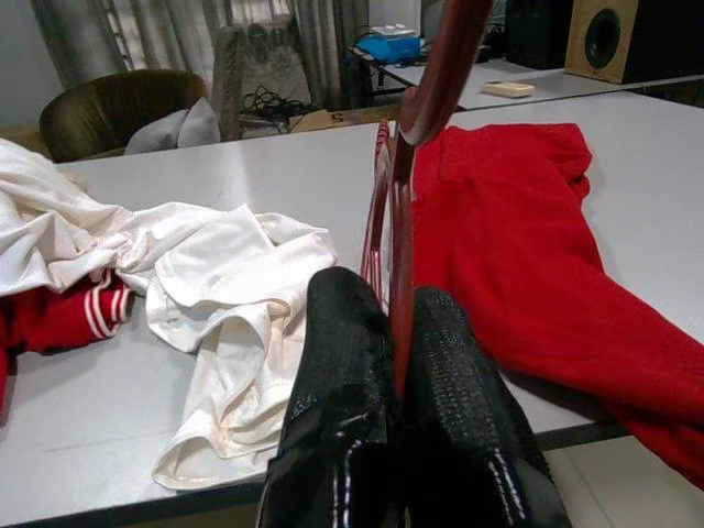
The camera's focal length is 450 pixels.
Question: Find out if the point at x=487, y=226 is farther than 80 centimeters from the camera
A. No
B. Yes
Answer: A

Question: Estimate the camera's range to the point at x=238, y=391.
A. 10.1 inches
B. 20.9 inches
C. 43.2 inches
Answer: A

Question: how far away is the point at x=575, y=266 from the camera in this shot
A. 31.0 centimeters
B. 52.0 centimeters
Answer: A

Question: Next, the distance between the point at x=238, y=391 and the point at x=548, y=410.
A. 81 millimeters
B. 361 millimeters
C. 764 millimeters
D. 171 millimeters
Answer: D

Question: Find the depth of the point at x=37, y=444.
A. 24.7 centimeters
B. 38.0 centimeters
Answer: A

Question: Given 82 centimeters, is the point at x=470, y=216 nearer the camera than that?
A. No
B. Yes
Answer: B

